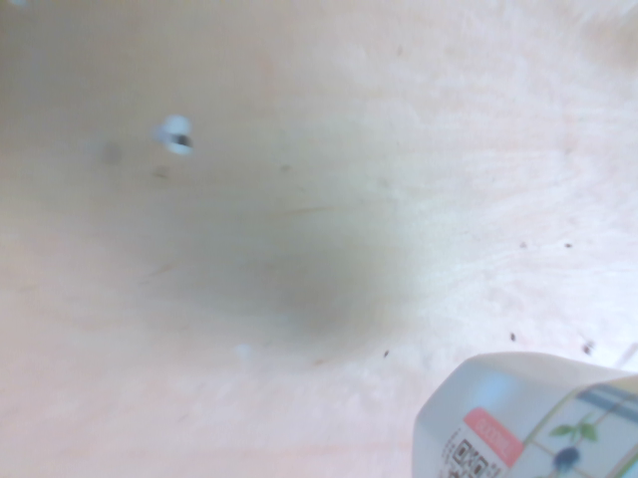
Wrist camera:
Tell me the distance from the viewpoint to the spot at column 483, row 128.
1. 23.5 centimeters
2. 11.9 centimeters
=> 1.
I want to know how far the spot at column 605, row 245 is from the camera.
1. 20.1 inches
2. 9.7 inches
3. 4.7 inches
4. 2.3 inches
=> 2.
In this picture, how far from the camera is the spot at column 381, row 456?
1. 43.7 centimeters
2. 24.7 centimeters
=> 2.
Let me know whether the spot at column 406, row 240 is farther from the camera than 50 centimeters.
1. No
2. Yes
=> 1.
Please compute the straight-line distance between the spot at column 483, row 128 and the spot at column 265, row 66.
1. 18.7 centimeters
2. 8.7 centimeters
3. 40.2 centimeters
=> 2.
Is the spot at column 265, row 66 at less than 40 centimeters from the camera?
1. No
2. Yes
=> 2.
